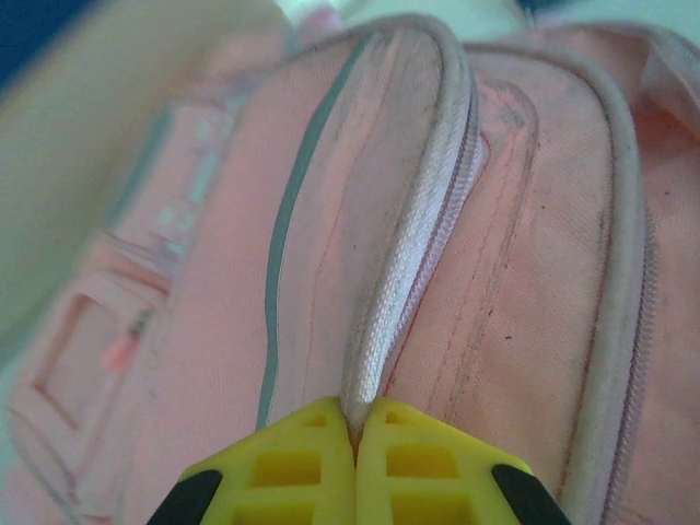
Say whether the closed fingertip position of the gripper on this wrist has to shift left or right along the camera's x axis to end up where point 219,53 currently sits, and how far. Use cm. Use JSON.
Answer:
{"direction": "left", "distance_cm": 11.2}

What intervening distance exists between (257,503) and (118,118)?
0.361m

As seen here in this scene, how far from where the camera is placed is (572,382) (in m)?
0.106

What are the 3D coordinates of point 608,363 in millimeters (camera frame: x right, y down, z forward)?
(63, 25, 104)

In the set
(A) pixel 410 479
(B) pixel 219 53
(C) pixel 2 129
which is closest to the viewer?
(A) pixel 410 479

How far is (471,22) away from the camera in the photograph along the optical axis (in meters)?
0.350

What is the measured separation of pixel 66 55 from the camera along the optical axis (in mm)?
289

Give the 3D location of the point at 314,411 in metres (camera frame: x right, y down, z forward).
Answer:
(-0.007, 0.029, 0.083)

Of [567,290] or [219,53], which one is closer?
[567,290]

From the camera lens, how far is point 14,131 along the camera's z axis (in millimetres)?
299

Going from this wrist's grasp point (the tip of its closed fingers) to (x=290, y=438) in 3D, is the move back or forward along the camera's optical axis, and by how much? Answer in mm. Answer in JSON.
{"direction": "back", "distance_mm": 20}

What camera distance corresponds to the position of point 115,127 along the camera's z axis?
343 mm

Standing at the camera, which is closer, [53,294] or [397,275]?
[397,275]

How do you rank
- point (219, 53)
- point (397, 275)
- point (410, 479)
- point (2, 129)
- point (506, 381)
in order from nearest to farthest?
1. point (410, 479)
2. point (397, 275)
3. point (506, 381)
4. point (2, 129)
5. point (219, 53)

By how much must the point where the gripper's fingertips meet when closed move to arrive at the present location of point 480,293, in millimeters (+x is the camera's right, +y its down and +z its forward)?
(35, -25, 27)

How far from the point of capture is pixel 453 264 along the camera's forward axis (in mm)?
122

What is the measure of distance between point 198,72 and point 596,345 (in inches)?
14.17

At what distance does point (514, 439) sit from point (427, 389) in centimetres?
2.5

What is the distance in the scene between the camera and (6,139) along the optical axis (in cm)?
29.9

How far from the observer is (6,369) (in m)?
0.378

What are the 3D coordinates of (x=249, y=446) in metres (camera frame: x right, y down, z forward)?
(-0.017, 0.031, 0.070)

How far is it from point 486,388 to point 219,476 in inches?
3.00

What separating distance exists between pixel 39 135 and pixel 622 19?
436 mm

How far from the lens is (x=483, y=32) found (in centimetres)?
34.4

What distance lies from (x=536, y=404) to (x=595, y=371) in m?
0.016

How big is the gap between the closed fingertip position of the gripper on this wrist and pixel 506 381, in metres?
0.044
